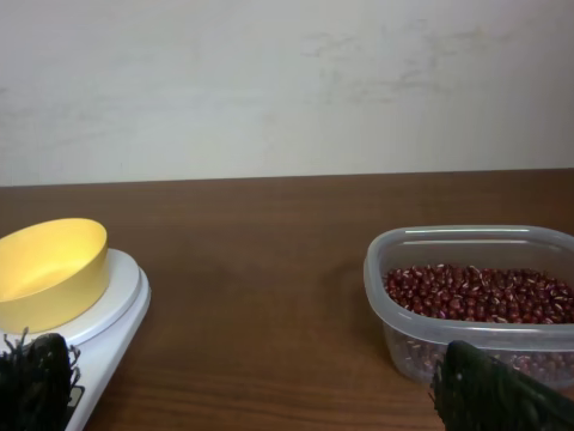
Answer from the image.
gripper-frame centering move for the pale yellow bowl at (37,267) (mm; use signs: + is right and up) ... (-215, -130)
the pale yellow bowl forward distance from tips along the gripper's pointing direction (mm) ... 245
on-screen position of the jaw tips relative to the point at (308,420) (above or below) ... above
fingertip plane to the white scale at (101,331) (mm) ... 175
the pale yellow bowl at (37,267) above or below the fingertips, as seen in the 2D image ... above
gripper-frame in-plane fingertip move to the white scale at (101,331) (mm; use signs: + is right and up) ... (-130, -146)
